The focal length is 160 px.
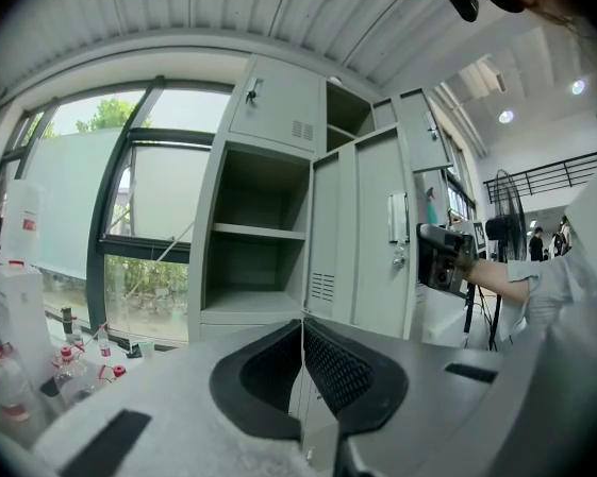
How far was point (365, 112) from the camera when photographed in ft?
2.10

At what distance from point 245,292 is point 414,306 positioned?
0.51 metres

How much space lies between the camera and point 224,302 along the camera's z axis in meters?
0.39

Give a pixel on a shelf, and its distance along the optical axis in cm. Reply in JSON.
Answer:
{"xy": [260, 230], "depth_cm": 42.2}

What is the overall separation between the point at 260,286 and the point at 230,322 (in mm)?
378

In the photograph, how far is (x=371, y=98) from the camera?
58.7 cm

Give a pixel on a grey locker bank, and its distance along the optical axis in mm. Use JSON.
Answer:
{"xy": [276, 111], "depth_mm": 415}

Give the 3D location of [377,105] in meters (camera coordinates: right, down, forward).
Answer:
(0.368, -0.625, 0.584)

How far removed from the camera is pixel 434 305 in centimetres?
58.1

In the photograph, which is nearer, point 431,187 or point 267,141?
point 267,141

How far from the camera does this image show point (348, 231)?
0.33 meters

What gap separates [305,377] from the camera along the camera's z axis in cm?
36.8

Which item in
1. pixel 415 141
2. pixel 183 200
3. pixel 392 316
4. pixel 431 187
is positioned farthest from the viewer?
pixel 183 200

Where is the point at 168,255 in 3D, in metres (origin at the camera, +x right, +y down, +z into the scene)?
(-0.812, 0.105, 0.844)

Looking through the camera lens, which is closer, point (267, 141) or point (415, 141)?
point (267, 141)

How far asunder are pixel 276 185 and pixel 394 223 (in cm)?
49.9

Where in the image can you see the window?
(88, 203)

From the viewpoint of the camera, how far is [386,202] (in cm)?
28.4

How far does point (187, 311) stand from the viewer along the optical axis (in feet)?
0.96

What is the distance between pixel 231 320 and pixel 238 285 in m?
0.36
